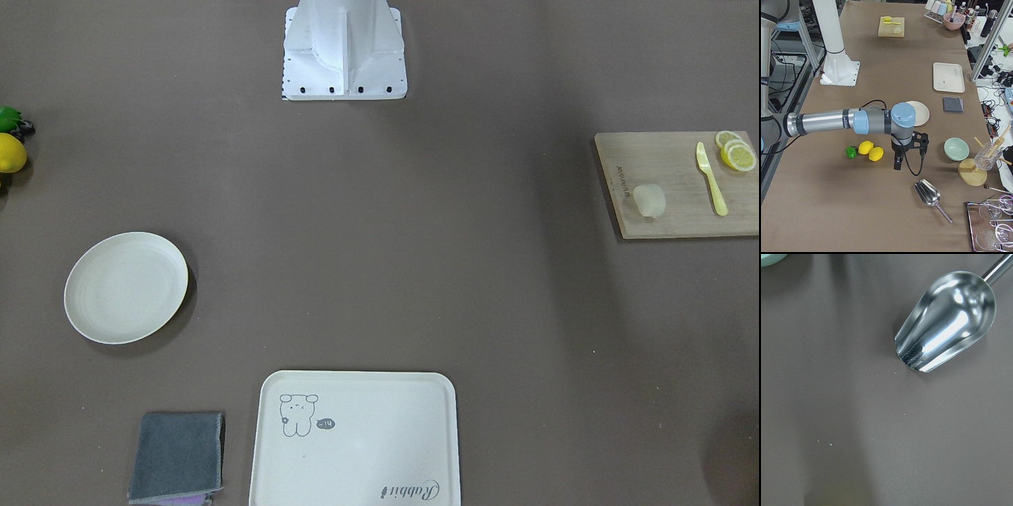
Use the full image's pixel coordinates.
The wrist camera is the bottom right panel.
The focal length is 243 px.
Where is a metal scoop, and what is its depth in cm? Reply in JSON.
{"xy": [947, 319], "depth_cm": 33.6}
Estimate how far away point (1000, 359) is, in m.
0.36
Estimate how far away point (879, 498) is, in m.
0.36
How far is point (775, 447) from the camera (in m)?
0.36
